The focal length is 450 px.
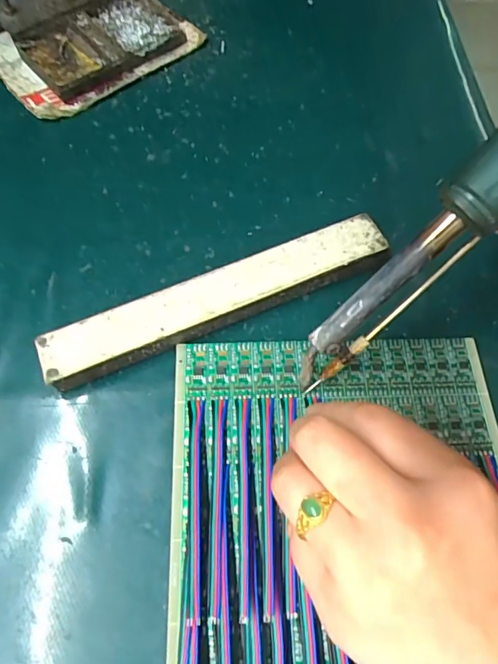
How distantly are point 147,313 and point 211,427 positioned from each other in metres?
0.068

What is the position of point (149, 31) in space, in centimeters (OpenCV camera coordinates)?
(-7.6, -23.0, 34.4)

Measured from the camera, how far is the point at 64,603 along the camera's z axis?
0.196 m

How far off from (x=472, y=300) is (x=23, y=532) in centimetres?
26.8

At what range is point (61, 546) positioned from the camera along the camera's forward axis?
0.676 feet

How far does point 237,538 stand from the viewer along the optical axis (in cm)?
20.8

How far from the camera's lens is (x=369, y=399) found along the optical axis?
0.239 m

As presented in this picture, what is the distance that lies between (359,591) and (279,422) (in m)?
0.098

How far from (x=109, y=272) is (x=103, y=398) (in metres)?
0.079

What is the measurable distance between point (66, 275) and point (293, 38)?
0.278 m

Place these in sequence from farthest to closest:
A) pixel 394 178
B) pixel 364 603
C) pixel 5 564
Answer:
pixel 394 178 → pixel 5 564 → pixel 364 603

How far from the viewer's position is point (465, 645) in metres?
0.140

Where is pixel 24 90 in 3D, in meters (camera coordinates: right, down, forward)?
(-0.165, -0.177, 0.331)

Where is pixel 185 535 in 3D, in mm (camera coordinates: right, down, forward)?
(-29, 94, 209)

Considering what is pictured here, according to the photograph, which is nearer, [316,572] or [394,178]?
[316,572]

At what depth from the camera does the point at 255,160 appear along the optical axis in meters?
0.317

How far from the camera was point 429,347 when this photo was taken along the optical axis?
25.2 centimetres

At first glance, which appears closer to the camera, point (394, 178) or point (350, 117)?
point (394, 178)

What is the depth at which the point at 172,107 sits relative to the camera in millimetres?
332

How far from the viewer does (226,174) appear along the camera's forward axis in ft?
1.014

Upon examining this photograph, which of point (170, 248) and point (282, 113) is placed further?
point (282, 113)

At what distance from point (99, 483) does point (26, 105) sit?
274 mm

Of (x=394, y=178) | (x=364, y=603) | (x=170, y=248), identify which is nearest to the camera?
(x=364, y=603)
